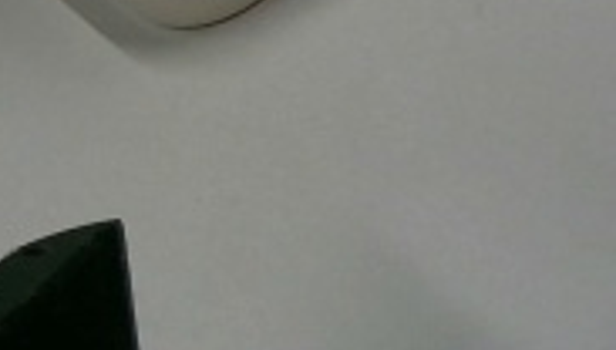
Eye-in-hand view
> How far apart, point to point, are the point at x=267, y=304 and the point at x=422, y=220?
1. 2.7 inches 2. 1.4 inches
2
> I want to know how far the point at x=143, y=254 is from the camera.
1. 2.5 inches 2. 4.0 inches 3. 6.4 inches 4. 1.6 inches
3
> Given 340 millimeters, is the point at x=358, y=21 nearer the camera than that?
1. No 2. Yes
2
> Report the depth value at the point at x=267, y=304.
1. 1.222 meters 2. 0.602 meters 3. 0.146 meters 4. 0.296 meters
3
